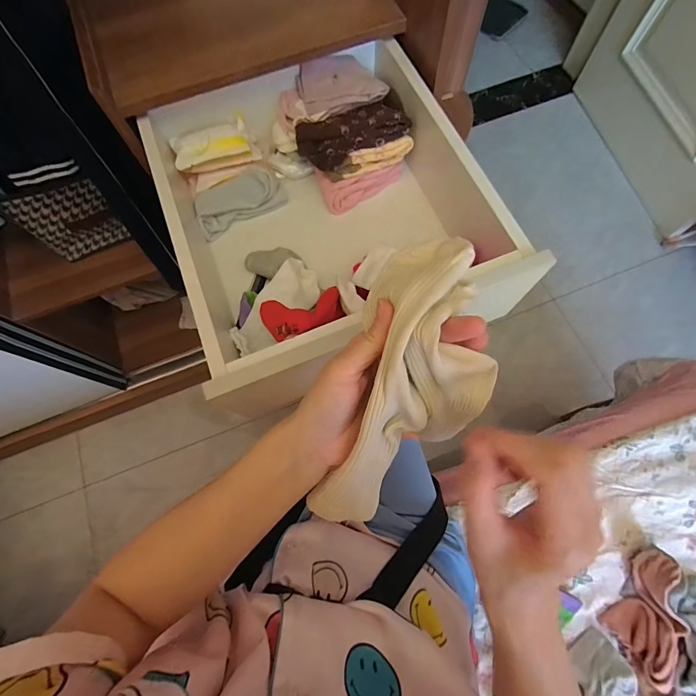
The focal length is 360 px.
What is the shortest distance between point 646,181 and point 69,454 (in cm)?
232.7

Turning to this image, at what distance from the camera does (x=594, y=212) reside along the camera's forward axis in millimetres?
1396

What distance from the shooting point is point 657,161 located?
1.355m

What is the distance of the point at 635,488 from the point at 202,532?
1.927ft

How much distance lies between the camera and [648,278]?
131.3cm

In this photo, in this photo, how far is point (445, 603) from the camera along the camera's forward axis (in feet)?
1.293

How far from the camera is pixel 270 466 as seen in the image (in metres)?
0.270

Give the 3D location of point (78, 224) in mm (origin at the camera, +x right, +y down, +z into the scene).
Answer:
(-556, -255, 749)

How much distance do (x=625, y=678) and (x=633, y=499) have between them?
0.218 m

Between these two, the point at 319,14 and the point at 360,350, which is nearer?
the point at 360,350

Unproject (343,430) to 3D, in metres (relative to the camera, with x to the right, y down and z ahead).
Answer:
(-0.004, 0.060, 0.264)

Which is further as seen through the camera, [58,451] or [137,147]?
[58,451]

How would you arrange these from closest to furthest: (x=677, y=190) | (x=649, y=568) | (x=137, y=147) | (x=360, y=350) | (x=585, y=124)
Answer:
1. (x=360, y=350)
2. (x=649, y=568)
3. (x=137, y=147)
4. (x=677, y=190)
5. (x=585, y=124)

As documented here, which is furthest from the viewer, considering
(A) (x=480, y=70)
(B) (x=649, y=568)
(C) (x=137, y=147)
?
(A) (x=480, y=70)

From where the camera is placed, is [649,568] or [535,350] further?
[535,350]

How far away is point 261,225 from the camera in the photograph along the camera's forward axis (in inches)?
23.89

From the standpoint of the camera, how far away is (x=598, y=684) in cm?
45.7

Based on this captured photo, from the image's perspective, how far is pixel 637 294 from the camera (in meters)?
1.298

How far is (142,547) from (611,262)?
1.641m

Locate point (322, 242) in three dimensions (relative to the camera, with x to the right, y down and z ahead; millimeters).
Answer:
(-43, -177, 608)

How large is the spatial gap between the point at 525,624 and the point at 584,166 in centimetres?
171.1

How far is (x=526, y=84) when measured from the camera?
5.878 ft

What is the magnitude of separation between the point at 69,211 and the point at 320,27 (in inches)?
22.81
